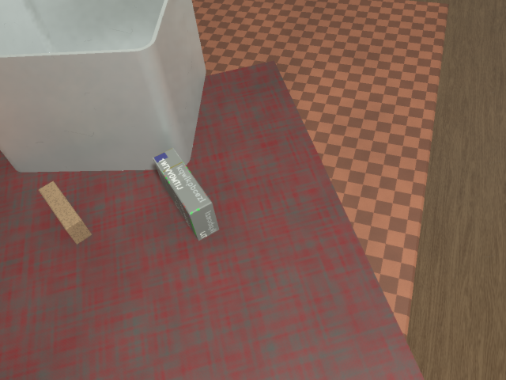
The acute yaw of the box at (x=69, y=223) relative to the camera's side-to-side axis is 50°.
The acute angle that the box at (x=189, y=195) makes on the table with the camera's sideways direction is 59°.
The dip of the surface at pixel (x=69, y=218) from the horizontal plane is 0°.
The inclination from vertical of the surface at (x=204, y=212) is 0°.
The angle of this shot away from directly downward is 38°.
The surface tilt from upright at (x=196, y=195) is 90°.
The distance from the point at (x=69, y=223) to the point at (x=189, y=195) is 10.2 cm.
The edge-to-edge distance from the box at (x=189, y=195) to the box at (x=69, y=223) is 7.4 cm.
